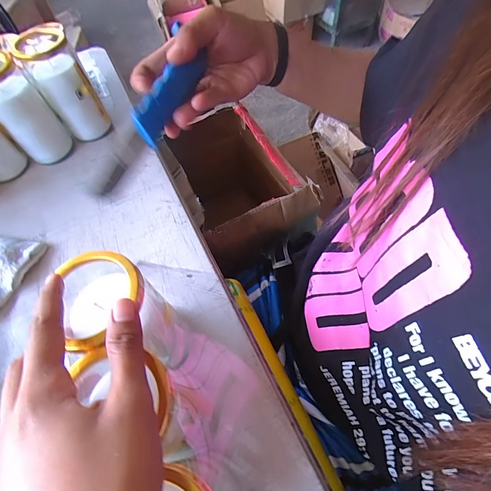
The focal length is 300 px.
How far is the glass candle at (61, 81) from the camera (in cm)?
46.2
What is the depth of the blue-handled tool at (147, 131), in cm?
24.3
